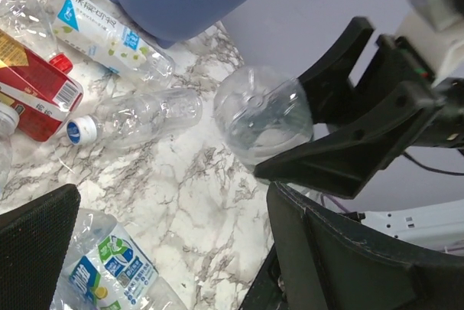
(1) Which side of the blue label located at 66,16 is its near side to the gripper, left or right, as the camera sees it?
Solution: right
(2) Which side edge of the image, right or left, would the blue label located at 66,16 reach first if pushed sideways along the shortest route out?
Solution: left
